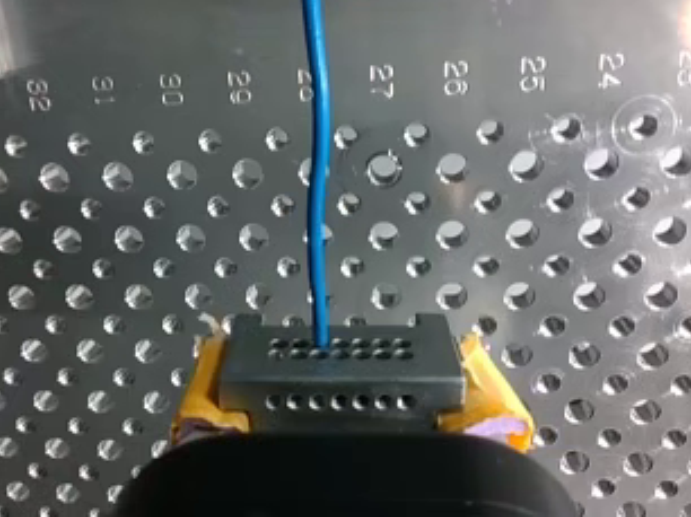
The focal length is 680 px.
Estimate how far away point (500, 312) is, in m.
0.209
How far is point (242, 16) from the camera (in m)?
0.185
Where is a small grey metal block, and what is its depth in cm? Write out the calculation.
Position in the image: (373, 384)
Edges: (222, 372), (461, 372)
Span in pixels = 461 - 222 = 239 px
Physical span ≈ 4.0 cm
Depth = focal length * physical span / span in pixels = 680 * 4.0 / 239 = 11.4 cm
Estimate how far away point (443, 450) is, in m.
0.079
